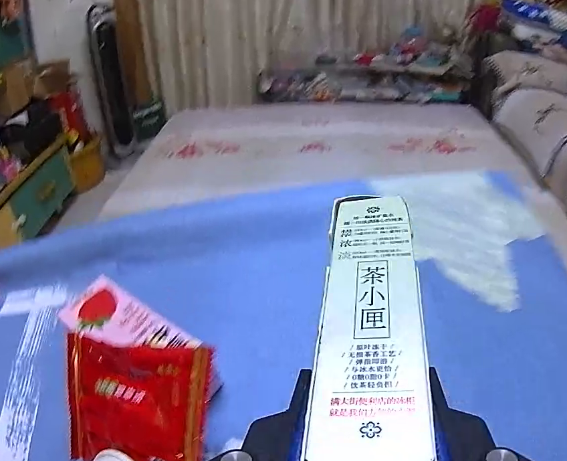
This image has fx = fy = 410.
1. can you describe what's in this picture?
a gripper is at a tall pale box with chinese writing, over a blue-covered surface with a shiny red packet and a pink strawberry package on it, in a cluttered room with curtains at the back.
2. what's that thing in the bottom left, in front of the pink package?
it's a shiny red packet, probably some kind of snack.
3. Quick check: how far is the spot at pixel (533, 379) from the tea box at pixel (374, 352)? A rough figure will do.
about 8 in
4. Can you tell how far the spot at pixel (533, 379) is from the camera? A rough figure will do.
about 9 in
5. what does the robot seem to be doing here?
it seems to be picking up or setting down a packaged item with its gripper.
